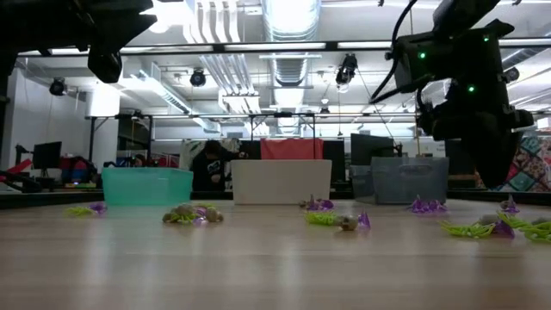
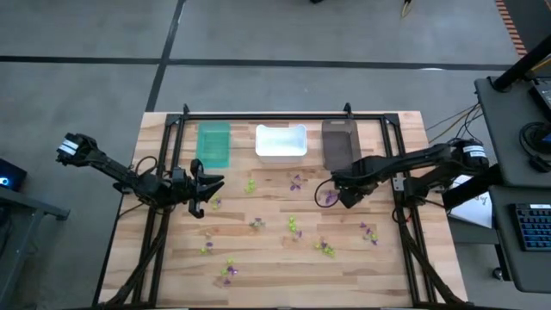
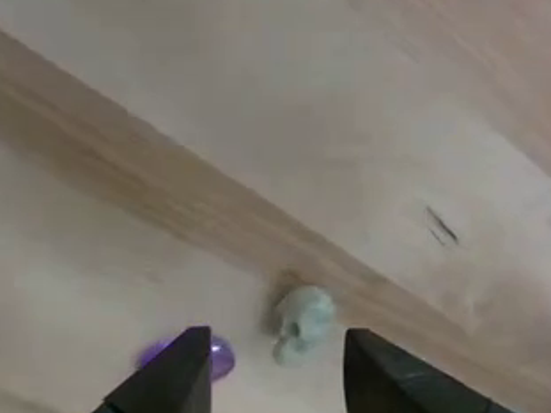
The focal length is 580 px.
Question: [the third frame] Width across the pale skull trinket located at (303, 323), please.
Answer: About 14 millimeters

